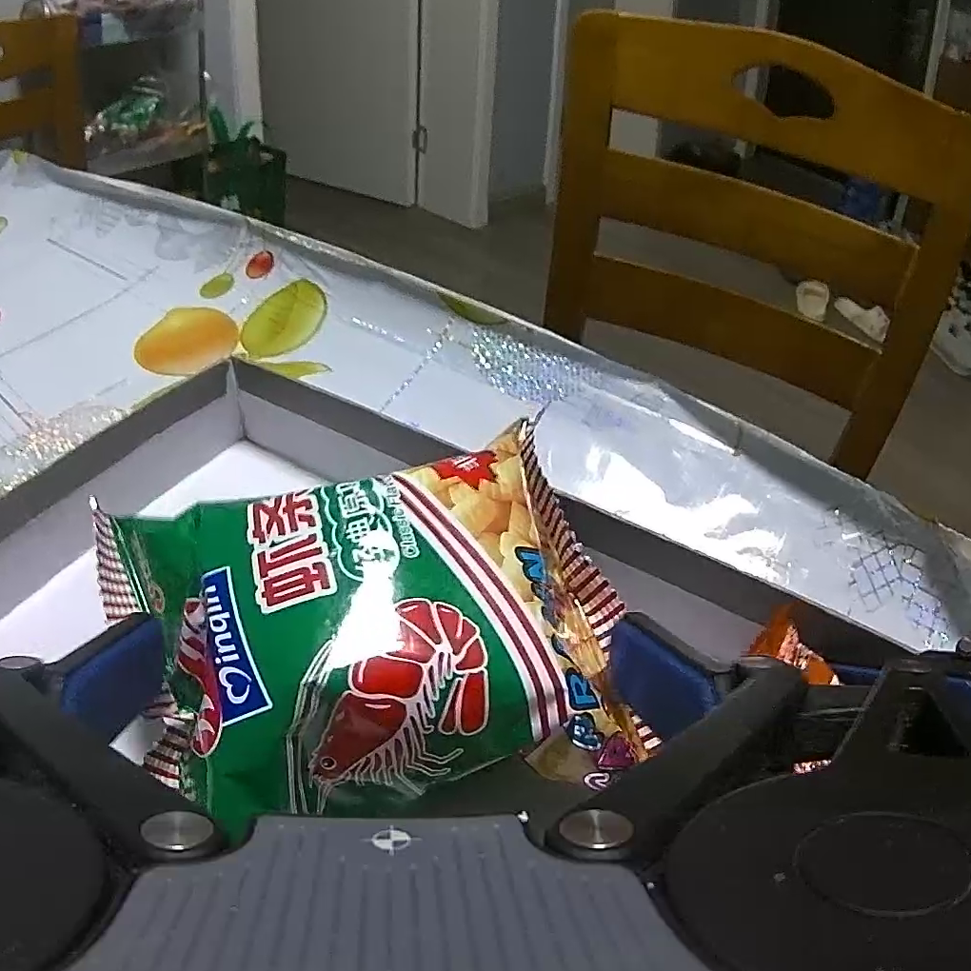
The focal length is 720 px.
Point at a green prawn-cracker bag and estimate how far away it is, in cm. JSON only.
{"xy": [366, 641], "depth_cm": 13.0}
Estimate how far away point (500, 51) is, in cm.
205.3
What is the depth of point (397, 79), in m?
2.253
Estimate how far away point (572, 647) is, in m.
0.136
